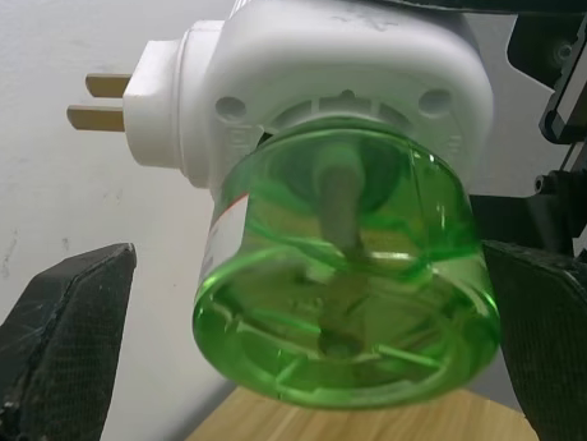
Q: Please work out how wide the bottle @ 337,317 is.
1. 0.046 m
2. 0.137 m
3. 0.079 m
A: 1
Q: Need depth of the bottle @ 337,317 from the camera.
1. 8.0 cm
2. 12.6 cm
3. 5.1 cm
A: 1
